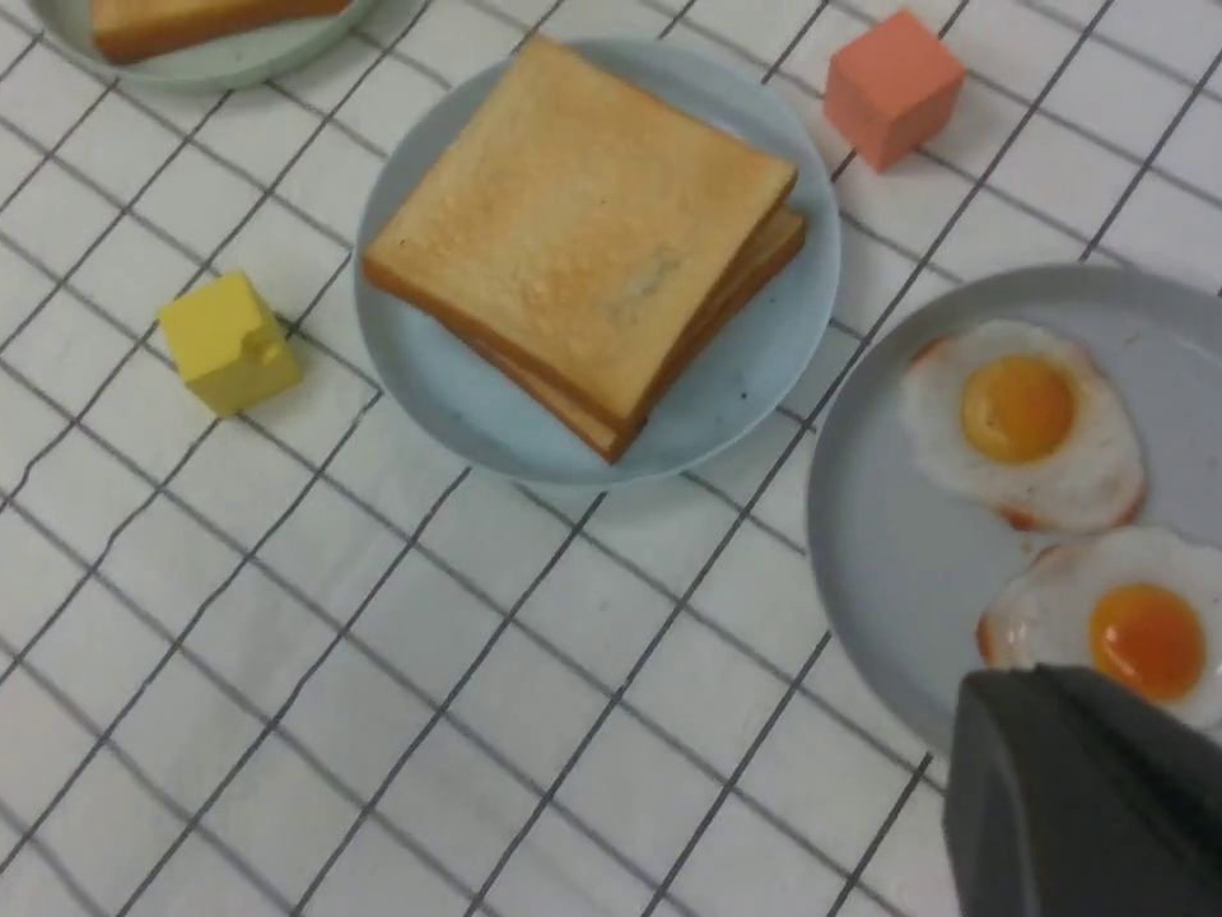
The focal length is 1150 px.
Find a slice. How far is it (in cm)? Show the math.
Pixel: (577, 220)
Edge pixels: (451, 145), (706, 299)
Span in pixels = √((706 - 451)² + (299 - 145)²) = 298 px
True span ≈ 11.3 cm
Distance from the camera = focal length · true span / span in pixels = 1150 · 11.3 / 298 = 43.6 cm
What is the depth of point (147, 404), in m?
0.464
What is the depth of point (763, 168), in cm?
41.7
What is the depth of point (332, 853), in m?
0.400
